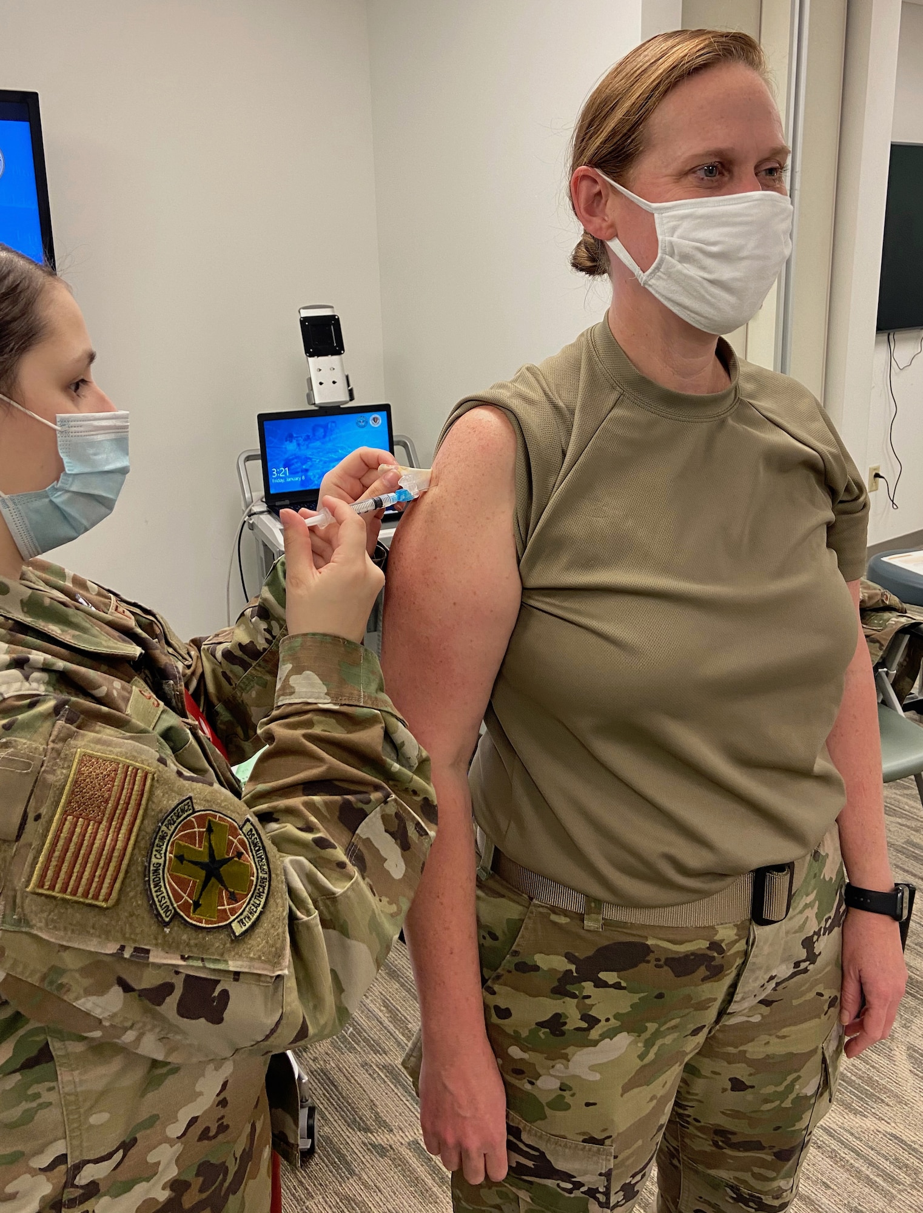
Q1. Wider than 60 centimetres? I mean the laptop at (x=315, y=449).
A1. no

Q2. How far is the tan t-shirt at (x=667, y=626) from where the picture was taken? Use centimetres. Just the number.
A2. 115.1

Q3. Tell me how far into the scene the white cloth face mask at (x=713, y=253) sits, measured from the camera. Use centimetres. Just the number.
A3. 121.2

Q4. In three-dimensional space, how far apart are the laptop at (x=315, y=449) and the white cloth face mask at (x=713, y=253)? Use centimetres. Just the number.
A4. 197.0

